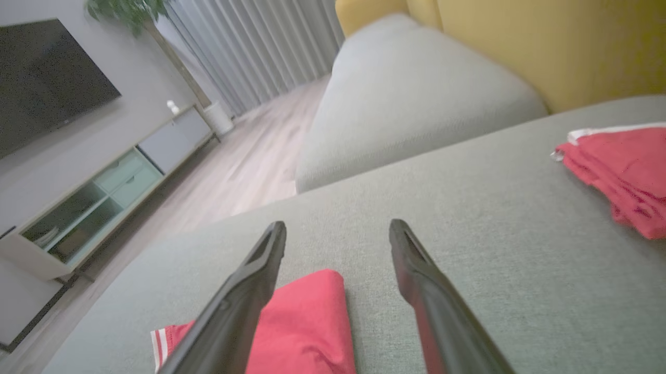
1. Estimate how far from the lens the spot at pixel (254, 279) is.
~78 mm
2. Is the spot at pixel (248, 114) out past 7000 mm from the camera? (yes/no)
no
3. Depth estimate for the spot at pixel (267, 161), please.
~1847 mm
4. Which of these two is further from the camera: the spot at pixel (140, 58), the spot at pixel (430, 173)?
the spot at pixel (140, 58)
